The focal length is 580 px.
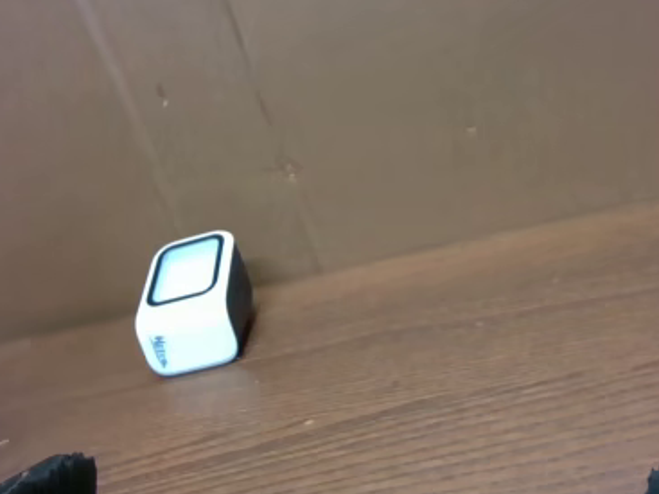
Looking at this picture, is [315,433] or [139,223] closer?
[315,433]

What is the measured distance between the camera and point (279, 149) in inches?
24.62

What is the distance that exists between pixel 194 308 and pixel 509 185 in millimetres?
335

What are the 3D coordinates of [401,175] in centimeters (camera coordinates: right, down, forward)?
(7.6, -7.5, 61.3)

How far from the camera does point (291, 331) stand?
56.4 cm

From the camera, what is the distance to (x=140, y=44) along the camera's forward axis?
1.987ft

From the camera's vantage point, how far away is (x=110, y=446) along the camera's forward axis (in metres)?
0.481

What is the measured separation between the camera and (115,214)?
2.266 ft

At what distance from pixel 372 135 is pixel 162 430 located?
0.342m

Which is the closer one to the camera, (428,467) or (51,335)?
(428,467)

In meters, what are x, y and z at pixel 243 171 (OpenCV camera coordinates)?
(-0.091, -0.081, 0.642)

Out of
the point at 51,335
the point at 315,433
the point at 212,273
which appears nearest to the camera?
the point at 315,433

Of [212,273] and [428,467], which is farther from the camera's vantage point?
[212,273]

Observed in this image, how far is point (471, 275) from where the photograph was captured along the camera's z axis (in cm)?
55.5

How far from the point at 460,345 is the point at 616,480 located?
0.173 m

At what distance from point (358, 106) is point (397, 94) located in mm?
42

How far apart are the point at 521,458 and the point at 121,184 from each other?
52.4cm

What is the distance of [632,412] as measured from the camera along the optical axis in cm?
33.3

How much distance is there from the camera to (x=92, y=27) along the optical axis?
0.608 metres

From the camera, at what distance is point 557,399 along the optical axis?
36.3cm

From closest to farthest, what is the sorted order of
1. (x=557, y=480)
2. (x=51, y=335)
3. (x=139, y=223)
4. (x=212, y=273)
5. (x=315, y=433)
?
(x=557, y=480)
(x=315, y=433)
(x=212, y=273)
(x=139, y=223)
(x=51, y=335)

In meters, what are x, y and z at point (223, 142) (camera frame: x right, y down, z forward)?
(-0.111, -0.110, 0.633)

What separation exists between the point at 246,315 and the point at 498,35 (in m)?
0.364
